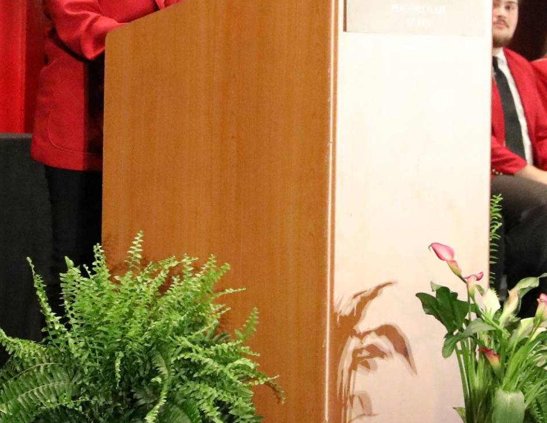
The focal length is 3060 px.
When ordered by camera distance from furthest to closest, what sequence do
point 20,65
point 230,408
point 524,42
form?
point 524,42 > point 20,65 > point 230,408

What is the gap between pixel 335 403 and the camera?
4.53 metres

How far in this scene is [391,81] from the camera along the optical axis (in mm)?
4640

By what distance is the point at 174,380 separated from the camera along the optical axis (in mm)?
4512

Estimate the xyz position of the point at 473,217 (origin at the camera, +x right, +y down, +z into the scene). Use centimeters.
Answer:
(32, 1, 488)

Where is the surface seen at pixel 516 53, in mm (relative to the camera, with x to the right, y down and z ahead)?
(906, -587, 11400)

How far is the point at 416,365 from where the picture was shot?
4735 millimetres

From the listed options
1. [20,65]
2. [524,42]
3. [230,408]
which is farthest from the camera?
[524,42]

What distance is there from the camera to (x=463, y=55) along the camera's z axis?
4810mm

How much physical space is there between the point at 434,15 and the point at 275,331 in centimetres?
55

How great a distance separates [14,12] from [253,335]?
5371 millimetres

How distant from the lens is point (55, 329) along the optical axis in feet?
15.3

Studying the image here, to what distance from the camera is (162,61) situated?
5058 millimetres

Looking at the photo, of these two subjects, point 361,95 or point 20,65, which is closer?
point 361,95

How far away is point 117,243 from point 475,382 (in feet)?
2.81

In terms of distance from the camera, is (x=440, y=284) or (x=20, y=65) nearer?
(x=440, y=284)

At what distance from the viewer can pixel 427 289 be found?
4765mm

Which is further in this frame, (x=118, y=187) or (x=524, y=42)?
(x=524, y=42)

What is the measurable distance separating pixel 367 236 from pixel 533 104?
5.97m

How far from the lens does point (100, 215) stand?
20.0 feet

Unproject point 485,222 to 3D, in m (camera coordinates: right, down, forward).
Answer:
(0.34, 0.02, 4.92)

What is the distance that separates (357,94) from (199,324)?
1.39 feet

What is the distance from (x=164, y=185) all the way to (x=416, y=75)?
1.79ft
